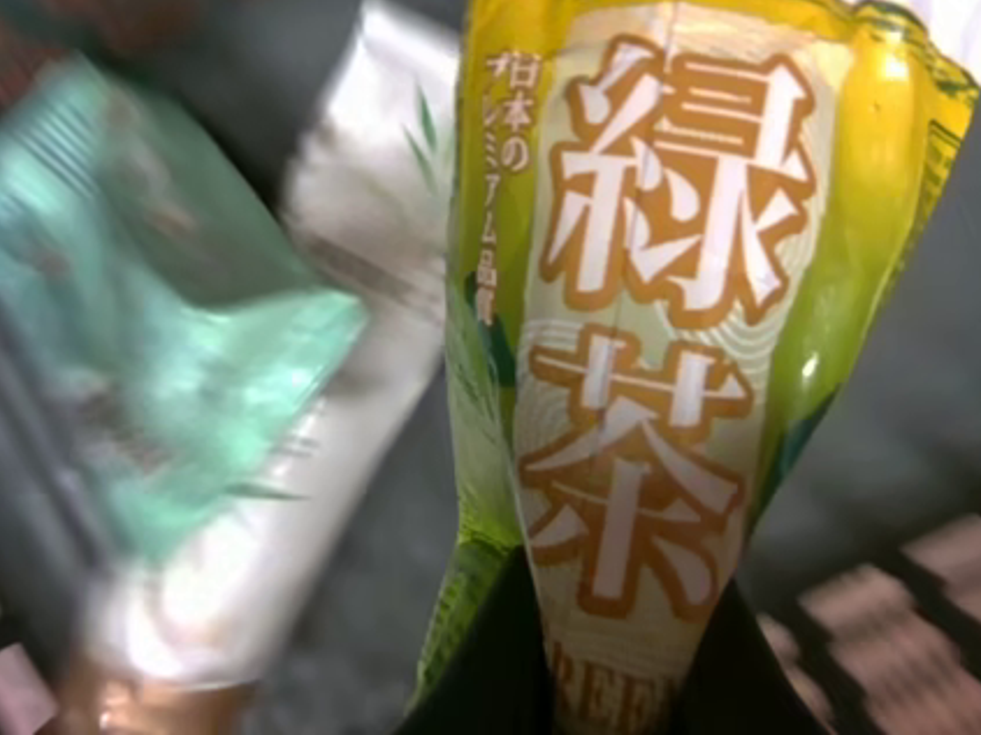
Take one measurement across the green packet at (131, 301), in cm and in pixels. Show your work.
True span ≈ 8.6 cm
Edges: (44, 382), (251, 192)
Span in pixels = sqrt((251 - 44)^2 + (382 - 192)^2) = 281 px
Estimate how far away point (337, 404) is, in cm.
23.1
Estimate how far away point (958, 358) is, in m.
0.24
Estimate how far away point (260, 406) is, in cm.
21.4
